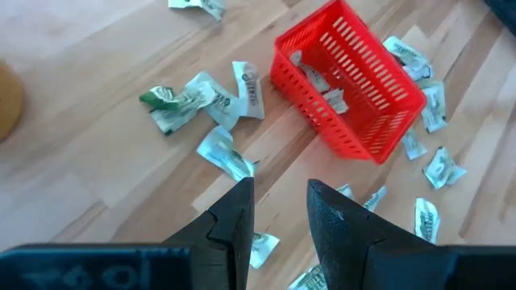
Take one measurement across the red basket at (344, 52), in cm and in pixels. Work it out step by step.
Physical size ≈ 15.1 cm
Edges: (295, 26), (396, 144)
Size in the image = √((396 − 295)² + (144 − 26)²) = 155 px
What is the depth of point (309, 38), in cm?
29.9
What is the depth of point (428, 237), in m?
0.30
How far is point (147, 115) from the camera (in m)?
0.24
